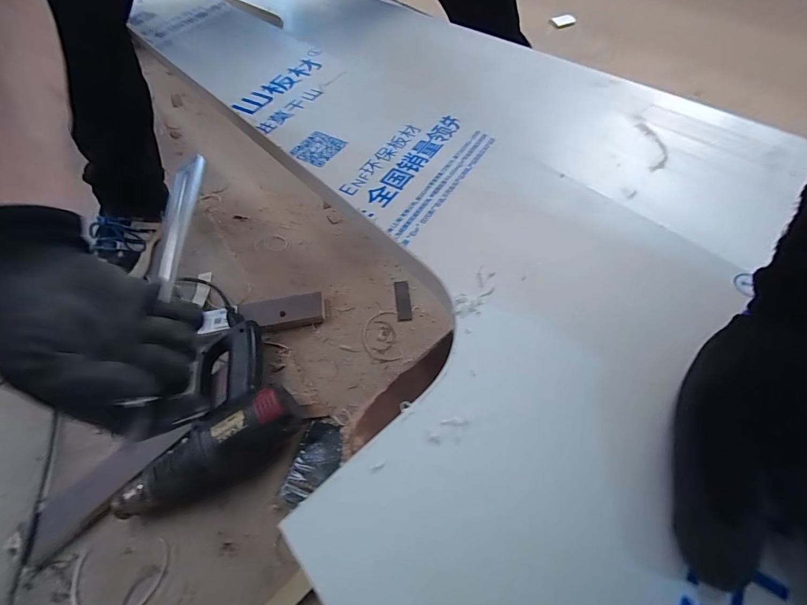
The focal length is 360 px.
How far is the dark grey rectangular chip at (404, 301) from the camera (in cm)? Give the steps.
Edges: (401, 280), (405, 321)
Real span parallel to the image plane ≈ 6.7 cm
Span in pixels = sqrt((405 - 401)^2 + (321 - 280)^2) = 41 px
Depth = focal length * real span / span in pixels = 360 * 6.7 / 41 = 58.8 cm
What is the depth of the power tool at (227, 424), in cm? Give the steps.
Edges: (251, 320), (129, 517)
Real span parallel to the image plane ≈ 29.8 cm
Span in pixels = sqrt((251 - 129)^2 + (517 - 320)^2) = 232 px
Depth = focal length * real span / span in pixels = 360 * 29.8 / 232 = 46.2 cm
